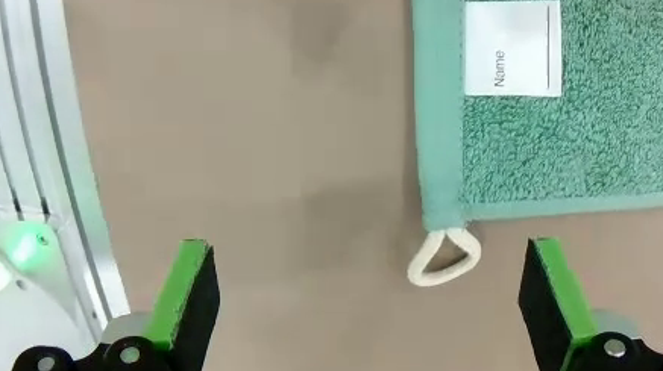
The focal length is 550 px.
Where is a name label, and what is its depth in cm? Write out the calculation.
Pixel: (515, 50)
Endpoints: (512, 2), (512, 96)
Size in the image = 96 - 2 = 94 px
Actual size ≈ 3.2 cm
Depth = focal length × actual size / size in the image = 550 × 3.2 / 94 = 18.7 cm
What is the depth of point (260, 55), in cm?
18.5
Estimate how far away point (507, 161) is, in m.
0.19
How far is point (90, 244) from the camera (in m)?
0.39
